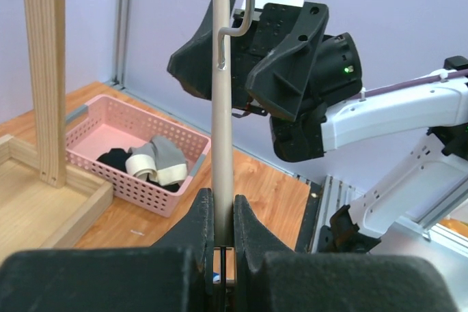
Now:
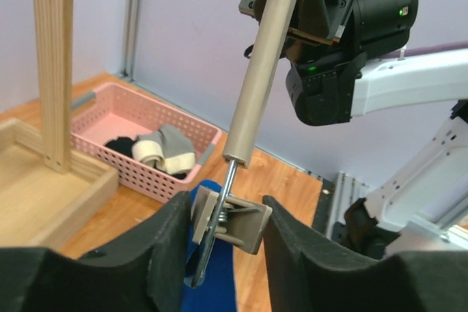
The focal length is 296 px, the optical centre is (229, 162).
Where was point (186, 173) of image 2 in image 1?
[179, 183]
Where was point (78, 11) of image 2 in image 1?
[68, 24]
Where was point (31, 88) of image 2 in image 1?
[24, 101]
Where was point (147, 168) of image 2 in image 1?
[140, 182]
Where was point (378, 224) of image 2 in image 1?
[359, 231]
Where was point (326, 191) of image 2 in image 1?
[314, 195]
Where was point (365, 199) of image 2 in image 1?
[349, 206]
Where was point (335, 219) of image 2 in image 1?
[322, 223]
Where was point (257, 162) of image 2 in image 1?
[247, 169]
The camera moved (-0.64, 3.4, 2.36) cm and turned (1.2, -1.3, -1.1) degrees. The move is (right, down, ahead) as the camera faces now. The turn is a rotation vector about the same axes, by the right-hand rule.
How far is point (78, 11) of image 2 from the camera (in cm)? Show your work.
Match in image 1: (68, 24)
Lens distortion: small
With the camera's turn undone = (68, 24) rotated by (-1.2, 1.3, 1.1) degrees = (81, 30)
Disparity in y = 30 − 11 = 19 px
Pixels from centre = 30 − 162 = -132 px
Depth = (focal length × move down − pixels from centre × move ahead) / disparity = (296 × 3.4 − (-132) × 2.36) / 19 = (1006.4 − (-311.52)) / 19 = 1317.92 / 19 = 69.4 cm
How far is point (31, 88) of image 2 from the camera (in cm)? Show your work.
Match in image 1: (24, 101)
Lens distortion: small
With the camera's turn undone = (24, 101) rotated by (-1.2, 1.3, 1.1) degrees = (36, 105)
Disparity in y = 105 − 88 = 17 px
Pixels from centre = 105 − 162 = -57 px
Depth = (focal length × move down − pixels from centre × move ahead) / disparity = (296 × 3.4 − (-57) × 2.36) / 17 = (1006.4 − (-134.52)) / 17 = 1140.92 / 17 = 67.1 cm
